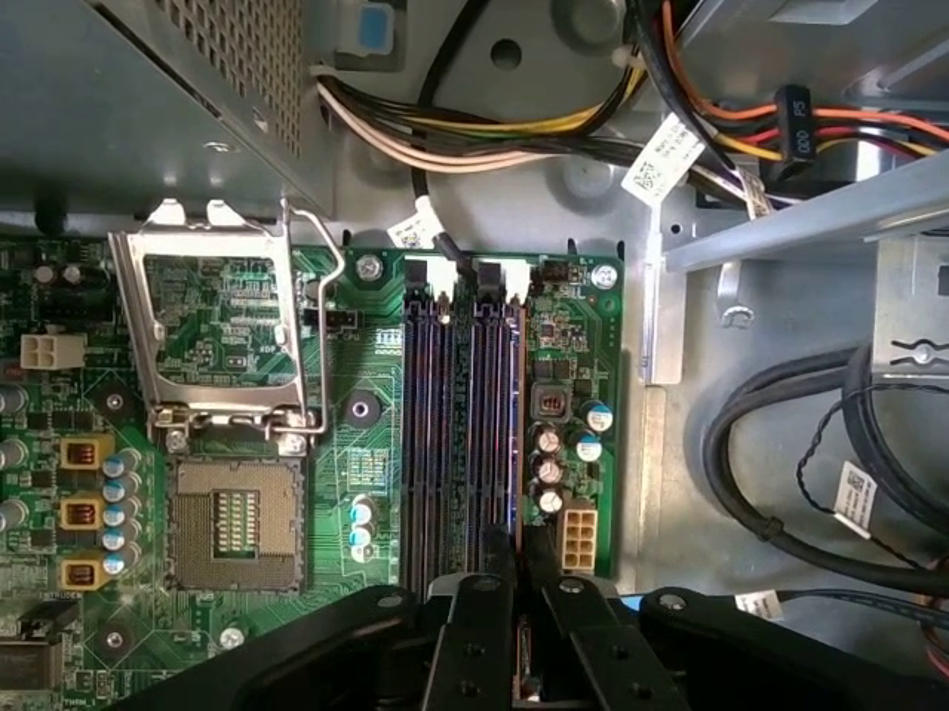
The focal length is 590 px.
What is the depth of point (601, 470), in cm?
18.6
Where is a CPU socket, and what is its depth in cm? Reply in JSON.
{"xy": [230, 525], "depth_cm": 18.0}
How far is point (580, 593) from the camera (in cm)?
11.5
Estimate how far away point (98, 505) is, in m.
0.171
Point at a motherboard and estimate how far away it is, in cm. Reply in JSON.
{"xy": [356, 387], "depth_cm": 18.0}
